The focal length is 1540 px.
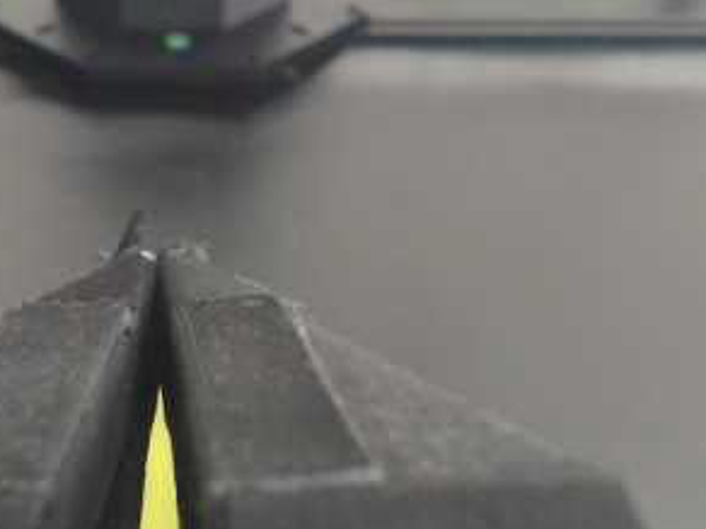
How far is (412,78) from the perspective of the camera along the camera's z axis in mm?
790

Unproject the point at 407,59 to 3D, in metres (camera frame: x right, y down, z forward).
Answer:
(0.028, -0.107, 0.805)

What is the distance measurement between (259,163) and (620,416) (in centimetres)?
21.7

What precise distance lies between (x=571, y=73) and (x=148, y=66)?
0.220 metres

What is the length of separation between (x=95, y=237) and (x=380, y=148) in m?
0.151

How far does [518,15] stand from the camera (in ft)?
2.839

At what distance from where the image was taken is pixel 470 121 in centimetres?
75.5

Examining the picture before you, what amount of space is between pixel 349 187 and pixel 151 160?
0.303 feet

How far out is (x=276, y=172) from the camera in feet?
2.306

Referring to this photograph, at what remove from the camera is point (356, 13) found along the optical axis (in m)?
0.799

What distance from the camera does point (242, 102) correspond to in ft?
2.476

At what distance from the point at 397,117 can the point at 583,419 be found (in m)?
0.229

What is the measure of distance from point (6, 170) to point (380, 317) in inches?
7.69

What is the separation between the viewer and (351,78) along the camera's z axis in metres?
0.785

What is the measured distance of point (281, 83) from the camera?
77.2 cm

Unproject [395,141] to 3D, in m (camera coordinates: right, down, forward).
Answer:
(0.020, -0.058, 0.734)

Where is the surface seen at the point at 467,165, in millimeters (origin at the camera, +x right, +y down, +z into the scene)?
(53, -46, 719)

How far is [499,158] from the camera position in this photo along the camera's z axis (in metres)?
0.727
